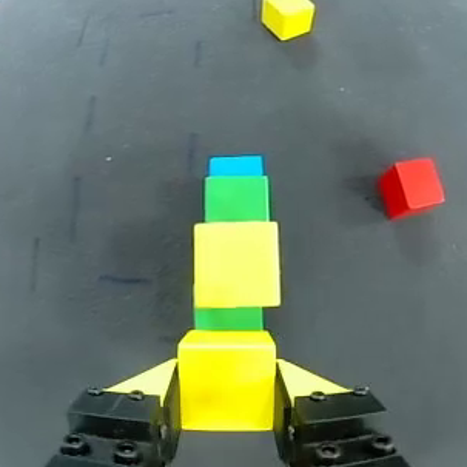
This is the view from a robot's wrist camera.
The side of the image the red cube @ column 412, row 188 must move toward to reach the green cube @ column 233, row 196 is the left.
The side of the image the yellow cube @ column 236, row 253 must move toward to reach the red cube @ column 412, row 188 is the right.
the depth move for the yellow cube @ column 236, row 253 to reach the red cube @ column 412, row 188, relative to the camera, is farther
